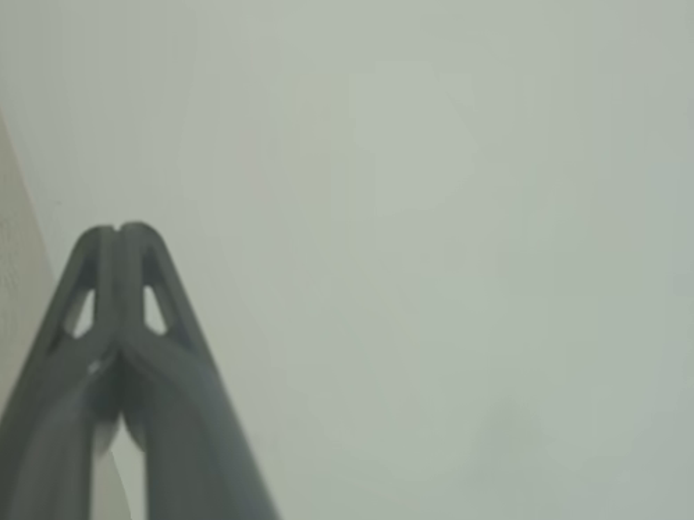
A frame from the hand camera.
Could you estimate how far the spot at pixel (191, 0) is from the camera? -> It's 56.0 cm away.
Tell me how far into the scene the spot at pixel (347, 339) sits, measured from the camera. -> Around 86.6 cm.
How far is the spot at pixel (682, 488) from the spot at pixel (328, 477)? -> Roughly 46.5 cm in a straight line.
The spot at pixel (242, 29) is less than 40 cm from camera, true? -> Nope.
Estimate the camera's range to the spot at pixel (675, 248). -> Depth: 86.1 cm.
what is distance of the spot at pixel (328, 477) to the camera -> I'd estimate 104.2 cm.
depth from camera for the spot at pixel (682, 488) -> Somewhere near 108.4 cm.
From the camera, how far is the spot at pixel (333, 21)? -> About 60.4 cm.
